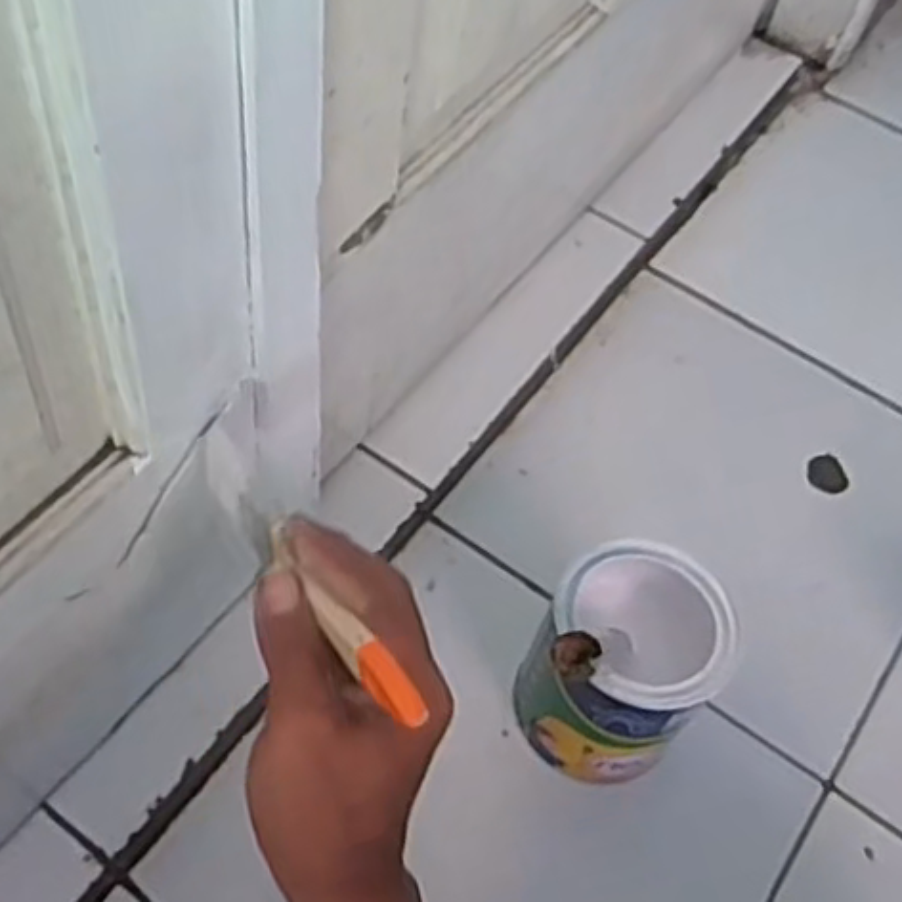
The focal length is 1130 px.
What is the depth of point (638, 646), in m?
0.59
